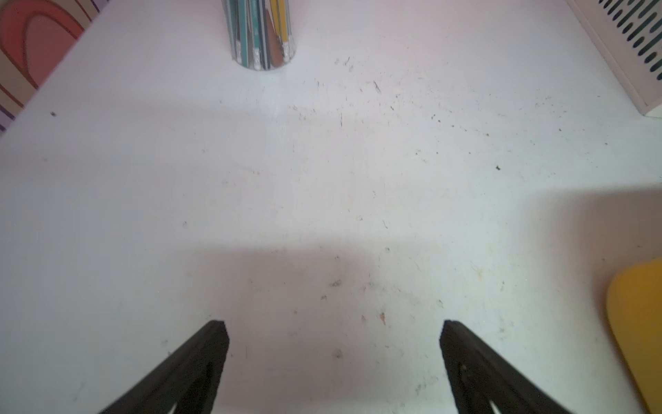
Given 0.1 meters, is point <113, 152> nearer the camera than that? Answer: no
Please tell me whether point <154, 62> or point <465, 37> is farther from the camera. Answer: point <465, 37>
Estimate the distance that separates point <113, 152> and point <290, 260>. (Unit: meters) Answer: about 0.167 meters
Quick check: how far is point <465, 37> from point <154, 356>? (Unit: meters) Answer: about 0.404 meters
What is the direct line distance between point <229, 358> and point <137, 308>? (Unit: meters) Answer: about 0.065 meters
